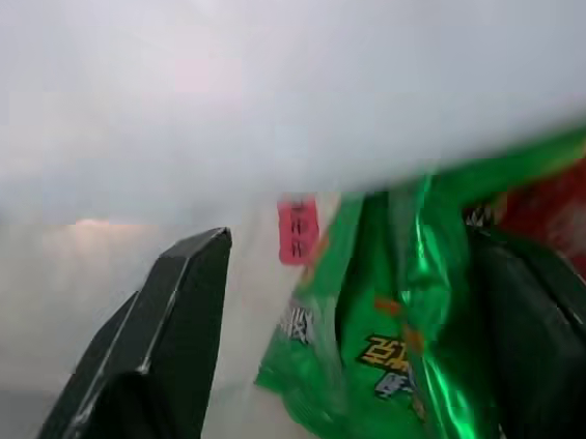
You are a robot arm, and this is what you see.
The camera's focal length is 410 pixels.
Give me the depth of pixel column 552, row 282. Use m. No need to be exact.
0.07
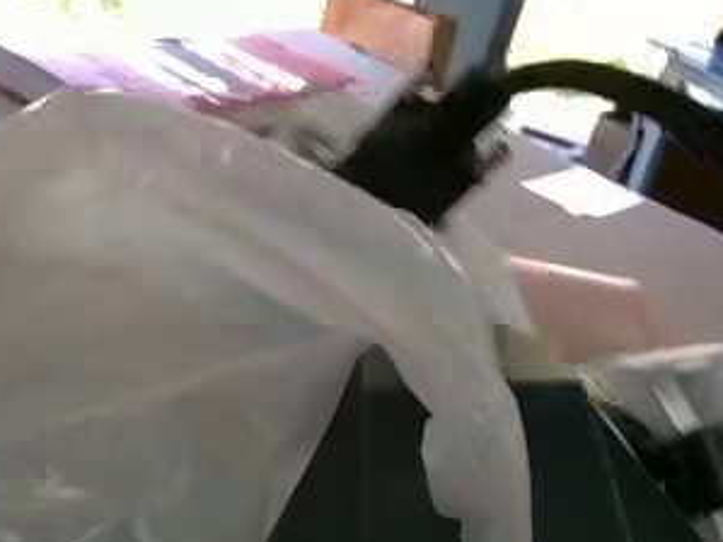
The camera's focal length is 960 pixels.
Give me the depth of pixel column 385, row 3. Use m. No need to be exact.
1.42
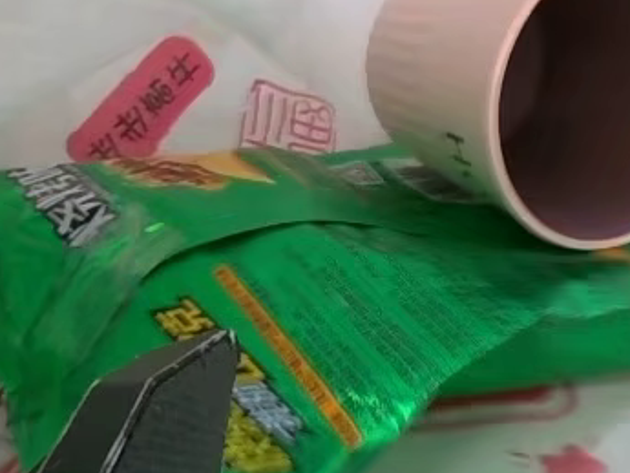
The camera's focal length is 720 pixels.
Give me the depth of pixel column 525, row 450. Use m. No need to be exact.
0.18
